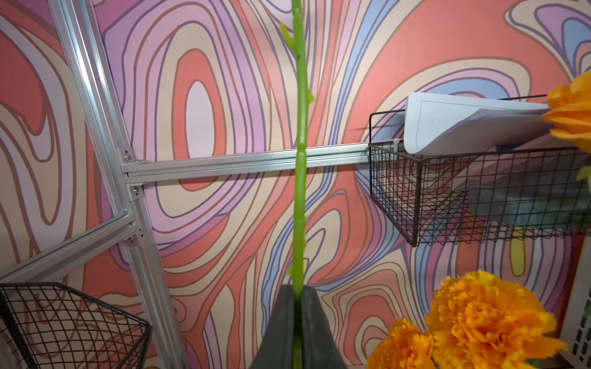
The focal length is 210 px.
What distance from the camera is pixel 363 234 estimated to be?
423 millimetres

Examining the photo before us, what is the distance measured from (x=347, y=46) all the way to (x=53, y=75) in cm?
43.9

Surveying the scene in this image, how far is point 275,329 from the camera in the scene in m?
0.07

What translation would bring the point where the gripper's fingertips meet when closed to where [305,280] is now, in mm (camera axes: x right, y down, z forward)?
(19, 150, 351)

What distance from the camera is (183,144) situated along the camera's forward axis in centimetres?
37.8

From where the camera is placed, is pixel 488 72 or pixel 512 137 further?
pixel 488 72

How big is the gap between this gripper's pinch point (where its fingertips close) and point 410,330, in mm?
130

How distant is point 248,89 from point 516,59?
0.45 metres

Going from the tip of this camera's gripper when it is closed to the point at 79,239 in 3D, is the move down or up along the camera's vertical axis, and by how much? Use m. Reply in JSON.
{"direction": "down", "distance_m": 0.028}

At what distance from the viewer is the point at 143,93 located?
1.162 feet

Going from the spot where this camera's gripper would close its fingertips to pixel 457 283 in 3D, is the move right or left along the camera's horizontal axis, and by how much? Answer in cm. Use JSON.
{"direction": "right", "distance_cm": 12.6}

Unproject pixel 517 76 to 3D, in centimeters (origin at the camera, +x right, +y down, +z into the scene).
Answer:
(37.8, -16.8, 35.1)

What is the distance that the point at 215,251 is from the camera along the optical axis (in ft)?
1.41

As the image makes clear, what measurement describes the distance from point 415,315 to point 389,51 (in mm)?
506

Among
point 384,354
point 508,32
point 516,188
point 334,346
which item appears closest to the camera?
point 334,346

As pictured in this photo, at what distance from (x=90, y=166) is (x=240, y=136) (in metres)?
0.24

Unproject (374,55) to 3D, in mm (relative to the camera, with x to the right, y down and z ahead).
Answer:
(132, -201, 351)

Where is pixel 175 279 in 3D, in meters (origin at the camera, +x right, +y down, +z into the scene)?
(-0.259, 0.198, 0.442)

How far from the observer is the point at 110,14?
0.33m

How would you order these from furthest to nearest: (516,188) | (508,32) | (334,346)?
(508,32) > (516,188) > (334,346)

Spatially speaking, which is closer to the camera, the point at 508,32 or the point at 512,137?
the point at 512,137

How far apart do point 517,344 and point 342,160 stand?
0.26 metres

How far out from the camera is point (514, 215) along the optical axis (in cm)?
21.6

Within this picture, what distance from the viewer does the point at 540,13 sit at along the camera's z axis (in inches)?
13.04

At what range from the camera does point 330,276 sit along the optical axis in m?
0.44

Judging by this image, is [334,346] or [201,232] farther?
[201,232]

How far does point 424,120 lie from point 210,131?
0.35 m
